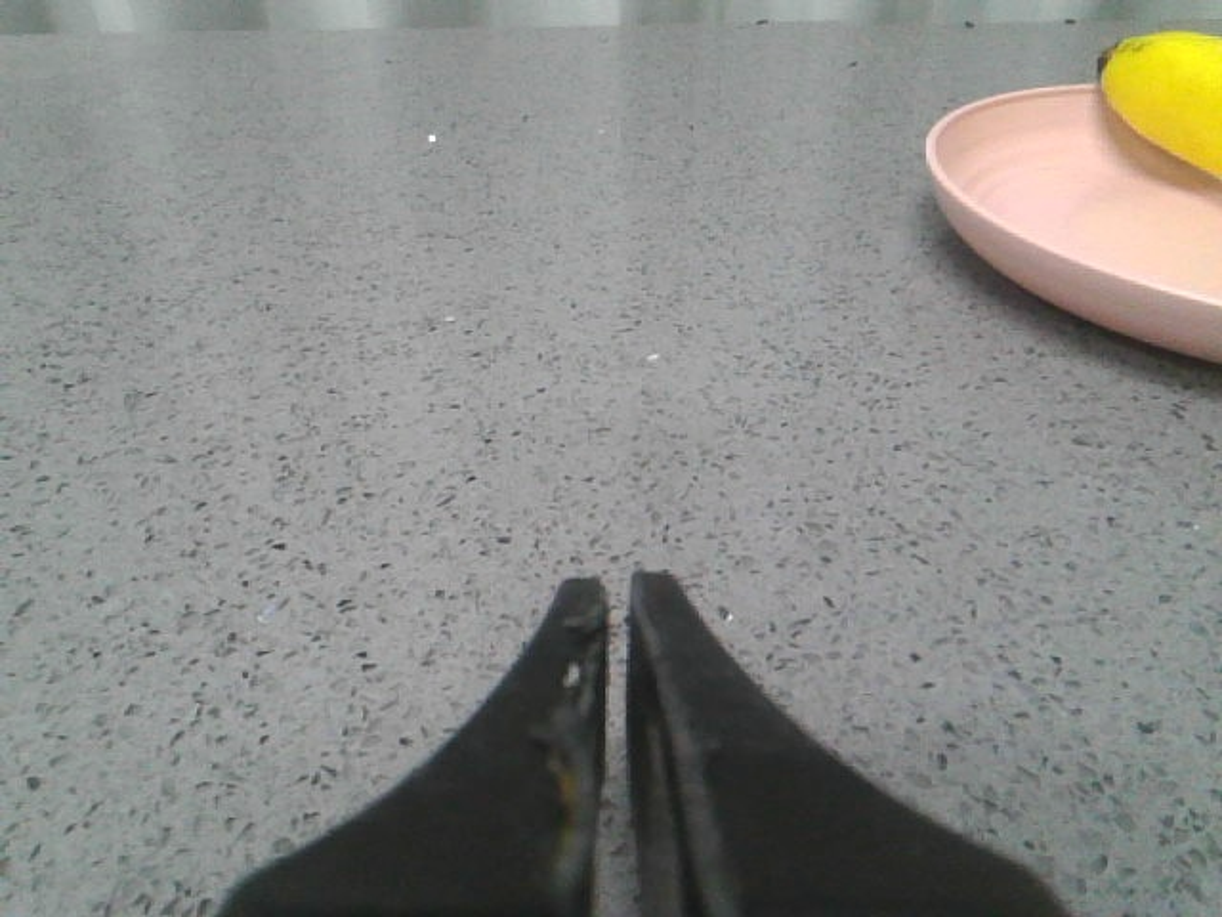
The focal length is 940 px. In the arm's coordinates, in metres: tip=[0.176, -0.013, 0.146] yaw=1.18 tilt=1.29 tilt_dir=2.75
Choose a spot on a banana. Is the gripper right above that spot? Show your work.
Banana: at (1159, 81)
Where the gripper would land: (596, 858)
Gap right in the picture ≈ 0.192 m
Gap up in the picture ≈ 0.262 m
Picture right, in the arm's axes = (cos(yaw), sin(yaw)) = (cos(1.18), sin(1.18)) = (0.381, 0.925)
Picture up, in the arm's axes = (-sin(yaw), cos(yaw)) = (-0.925, 0.381)
Move = gap right × picture right + gap up × picture up = 0.192 × (0.381, 0.925) + 0.262 × (-0.925, 0.381) = (-0.169, 0.277) m
New position = tip + move = (0.176, -0.013) + (-0.169, 0.277) = (0.007, 0.264) m
Length of the move = √((-0.169)² + 0.277²) = 0.324 m
Lined up (within 0.02 m)? 0.324 ≥ 0.02, so no
